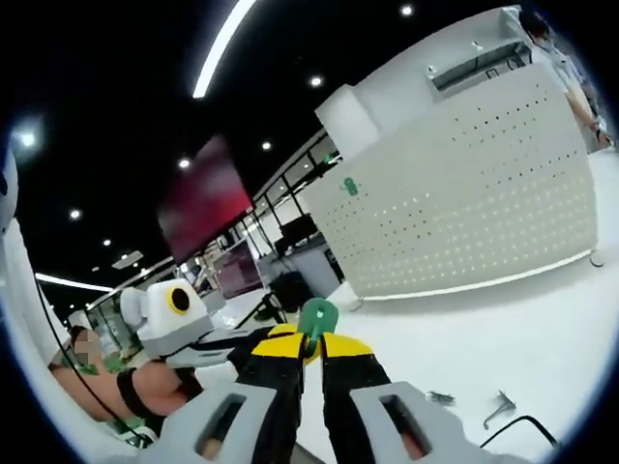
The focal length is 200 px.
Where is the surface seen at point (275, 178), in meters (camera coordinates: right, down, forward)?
(-0.969, -1.547, 5.012)

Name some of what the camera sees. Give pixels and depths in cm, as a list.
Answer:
- green-capped hook [316, 317]: 12.3 cm

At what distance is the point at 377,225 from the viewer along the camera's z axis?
46.2 centimetres

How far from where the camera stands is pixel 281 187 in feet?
16.388

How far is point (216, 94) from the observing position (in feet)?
6.557

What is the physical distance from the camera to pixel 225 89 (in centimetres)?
200.3

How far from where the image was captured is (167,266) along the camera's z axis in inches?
201.88

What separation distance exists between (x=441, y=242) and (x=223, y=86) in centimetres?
292.9

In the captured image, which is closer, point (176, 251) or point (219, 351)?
point (219, 351)

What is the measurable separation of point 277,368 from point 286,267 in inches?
110.54

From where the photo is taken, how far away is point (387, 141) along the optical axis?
357 mm

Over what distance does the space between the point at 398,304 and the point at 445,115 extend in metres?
0.444

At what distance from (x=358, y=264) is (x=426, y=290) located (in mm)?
201

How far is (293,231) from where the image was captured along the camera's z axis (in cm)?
309.9

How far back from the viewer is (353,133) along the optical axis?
100.24 inches

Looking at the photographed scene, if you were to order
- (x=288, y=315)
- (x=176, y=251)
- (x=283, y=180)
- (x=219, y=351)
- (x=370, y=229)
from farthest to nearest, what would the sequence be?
(x=283, y=180) > (x=288, y=315) > (x=176, y=251) > (x=370, y=229) > (x=219, y=351)

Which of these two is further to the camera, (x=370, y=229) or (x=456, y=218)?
(x=370, y=229)

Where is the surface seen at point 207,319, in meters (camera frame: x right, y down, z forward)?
(-0.111, 0.085, 0.183)
